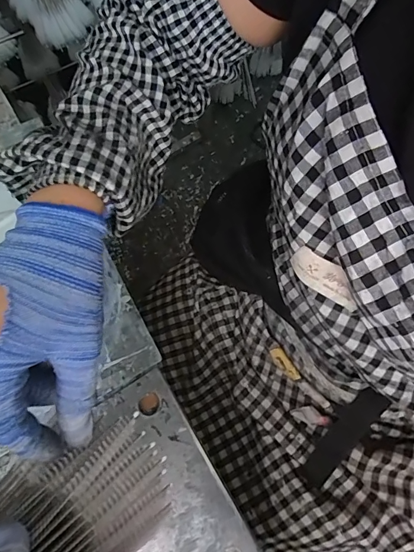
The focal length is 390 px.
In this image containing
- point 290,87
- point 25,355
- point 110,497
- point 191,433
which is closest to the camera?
point 25,355

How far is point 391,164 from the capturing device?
0.218 metres

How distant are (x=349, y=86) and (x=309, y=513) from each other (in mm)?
410

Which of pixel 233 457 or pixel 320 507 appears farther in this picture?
pixel 233 457

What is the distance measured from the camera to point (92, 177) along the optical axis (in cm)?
23.6

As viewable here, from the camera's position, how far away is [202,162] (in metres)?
1.247

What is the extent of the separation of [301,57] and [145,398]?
319 mm

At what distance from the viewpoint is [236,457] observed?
0.479 meters

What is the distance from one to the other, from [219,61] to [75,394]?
28.2cm

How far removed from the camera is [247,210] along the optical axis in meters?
0.474

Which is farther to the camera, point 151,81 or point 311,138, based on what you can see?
point 151,81

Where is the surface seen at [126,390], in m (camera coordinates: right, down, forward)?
(-0.078, 0.107, 0.389)

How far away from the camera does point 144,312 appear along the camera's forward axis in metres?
0.531

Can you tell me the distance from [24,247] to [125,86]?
142 mm

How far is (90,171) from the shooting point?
235 millimetres

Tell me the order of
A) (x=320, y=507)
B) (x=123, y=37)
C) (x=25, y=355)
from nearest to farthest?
(x=25, y=355) → (x=123, y=37) → (x=320, y=507)

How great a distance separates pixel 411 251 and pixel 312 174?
75 millimetres

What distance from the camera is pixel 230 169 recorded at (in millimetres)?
1256

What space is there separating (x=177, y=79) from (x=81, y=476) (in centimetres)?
29.3

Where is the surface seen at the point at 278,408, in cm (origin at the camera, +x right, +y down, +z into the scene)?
(7.7, 14.2, 45.2)

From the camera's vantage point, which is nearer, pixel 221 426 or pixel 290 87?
pixel 290 87

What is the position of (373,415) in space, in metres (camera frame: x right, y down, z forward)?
(0.157, 0.128, 0.396)

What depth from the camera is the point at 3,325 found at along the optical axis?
0.625 feet
